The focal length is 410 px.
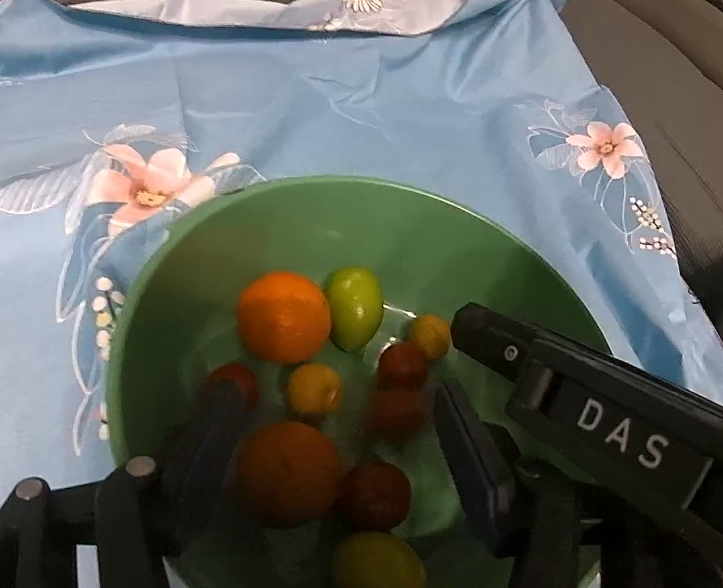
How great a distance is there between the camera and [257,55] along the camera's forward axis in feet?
1.398

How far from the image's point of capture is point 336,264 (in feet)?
0.733

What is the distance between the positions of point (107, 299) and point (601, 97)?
2.205ft

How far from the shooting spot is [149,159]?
24.2 centimetres

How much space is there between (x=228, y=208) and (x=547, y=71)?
59.6 centimetres

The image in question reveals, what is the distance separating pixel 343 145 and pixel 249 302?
0.221 m

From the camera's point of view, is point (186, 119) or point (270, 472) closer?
point (270, 472)

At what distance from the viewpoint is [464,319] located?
0.147m

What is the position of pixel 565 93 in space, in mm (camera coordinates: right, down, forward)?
(325, -311, 524)

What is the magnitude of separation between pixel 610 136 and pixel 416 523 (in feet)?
1.814

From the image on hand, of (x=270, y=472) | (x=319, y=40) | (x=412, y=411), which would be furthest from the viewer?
(x=319, y=40)

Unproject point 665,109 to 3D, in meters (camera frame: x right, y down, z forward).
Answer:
(0.507, -0.298, 0.477)

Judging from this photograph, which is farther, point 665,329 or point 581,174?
point 581,174

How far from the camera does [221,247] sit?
6.56 inches

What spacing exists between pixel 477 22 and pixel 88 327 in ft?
1.987

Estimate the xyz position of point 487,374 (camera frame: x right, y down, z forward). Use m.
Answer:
(0.073, 0.047, 0.225)

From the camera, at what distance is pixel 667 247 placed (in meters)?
0.384

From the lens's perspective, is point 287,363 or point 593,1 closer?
point 287,363

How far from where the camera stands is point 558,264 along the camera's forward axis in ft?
1.149

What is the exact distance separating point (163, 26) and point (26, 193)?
0.320 meters

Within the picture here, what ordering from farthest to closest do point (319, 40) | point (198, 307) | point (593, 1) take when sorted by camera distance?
1. point (593, 1)
2. point (319, 40)
3. point (198, 307)

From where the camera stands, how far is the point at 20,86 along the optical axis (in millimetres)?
293

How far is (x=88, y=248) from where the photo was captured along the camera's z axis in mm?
182
